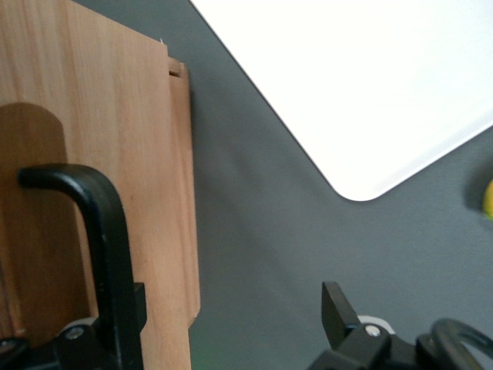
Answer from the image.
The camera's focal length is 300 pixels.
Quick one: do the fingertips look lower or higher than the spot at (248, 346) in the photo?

higher

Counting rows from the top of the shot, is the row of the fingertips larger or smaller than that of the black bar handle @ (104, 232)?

larger

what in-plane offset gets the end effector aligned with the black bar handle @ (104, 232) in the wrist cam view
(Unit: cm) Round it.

4cm to the left / 4cm up

